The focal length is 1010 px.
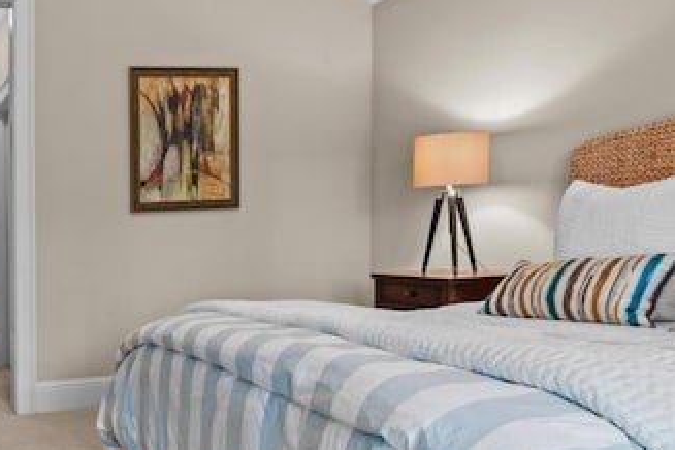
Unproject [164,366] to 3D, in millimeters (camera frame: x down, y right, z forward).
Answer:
(422, -515, 3037)

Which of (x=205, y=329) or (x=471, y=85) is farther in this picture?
(x=471, y=85)

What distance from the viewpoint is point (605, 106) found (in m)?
3.86

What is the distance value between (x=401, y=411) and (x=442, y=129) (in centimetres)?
352

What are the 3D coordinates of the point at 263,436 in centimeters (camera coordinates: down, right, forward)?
(47, -16, 225)

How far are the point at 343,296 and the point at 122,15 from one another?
192 centimetres

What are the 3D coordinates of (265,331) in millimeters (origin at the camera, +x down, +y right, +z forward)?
(273, -184, 2596)

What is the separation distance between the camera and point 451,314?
335 centimetres

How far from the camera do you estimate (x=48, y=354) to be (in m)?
5.16

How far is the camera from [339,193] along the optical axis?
5.68 metres

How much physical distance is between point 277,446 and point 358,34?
3.86 meters

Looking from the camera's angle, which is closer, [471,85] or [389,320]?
[389,320]

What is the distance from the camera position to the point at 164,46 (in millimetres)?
5334

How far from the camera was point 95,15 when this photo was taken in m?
5.21

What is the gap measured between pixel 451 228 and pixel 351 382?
106 inches

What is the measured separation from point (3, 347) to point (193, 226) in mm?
2233

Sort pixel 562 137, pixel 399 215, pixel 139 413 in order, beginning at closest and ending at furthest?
1. pixel 139 413
2. pixel 562 137
3. pixel 399 215

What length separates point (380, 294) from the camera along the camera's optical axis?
4.62 meters

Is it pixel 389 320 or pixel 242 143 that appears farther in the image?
pixel 242 143

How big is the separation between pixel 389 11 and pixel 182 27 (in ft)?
3.66

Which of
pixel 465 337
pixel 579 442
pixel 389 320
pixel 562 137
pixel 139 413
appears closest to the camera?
pixel 579 442

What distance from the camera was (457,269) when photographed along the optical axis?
180 inches

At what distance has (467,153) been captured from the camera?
435cm
